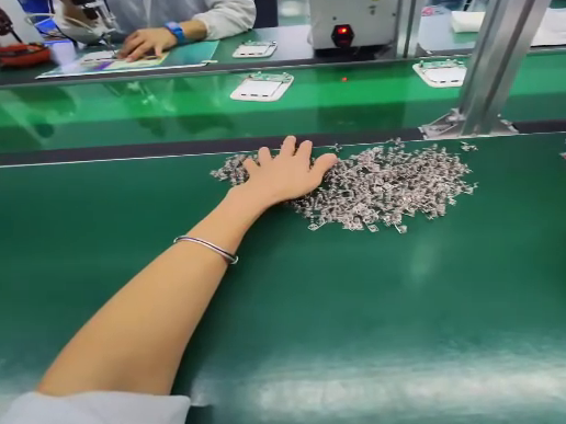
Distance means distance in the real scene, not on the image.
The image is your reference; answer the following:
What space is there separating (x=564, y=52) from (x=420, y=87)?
297 mm

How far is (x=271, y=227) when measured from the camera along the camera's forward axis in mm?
374

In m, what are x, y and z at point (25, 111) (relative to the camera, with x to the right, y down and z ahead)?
(-0.688, -0.357, 0.931)

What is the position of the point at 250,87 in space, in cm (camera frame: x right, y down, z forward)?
(-6.2, -30.3, 60.4)

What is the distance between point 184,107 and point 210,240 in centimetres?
103.9

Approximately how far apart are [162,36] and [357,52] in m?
0.495

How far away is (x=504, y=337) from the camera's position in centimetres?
27.8

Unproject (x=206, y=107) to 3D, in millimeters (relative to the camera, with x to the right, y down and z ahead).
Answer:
(-274, -486, 1191)

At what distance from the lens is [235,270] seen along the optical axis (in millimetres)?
353

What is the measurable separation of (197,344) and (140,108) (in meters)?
0.934

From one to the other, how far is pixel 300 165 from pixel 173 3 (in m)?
0.894

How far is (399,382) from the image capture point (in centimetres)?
26.9

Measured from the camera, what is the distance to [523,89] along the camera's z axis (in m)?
0.661

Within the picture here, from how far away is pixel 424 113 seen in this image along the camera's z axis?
2.541ft

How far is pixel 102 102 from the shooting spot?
98.1 centimetres

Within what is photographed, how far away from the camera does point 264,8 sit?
2.288m

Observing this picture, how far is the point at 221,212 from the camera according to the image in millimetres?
323
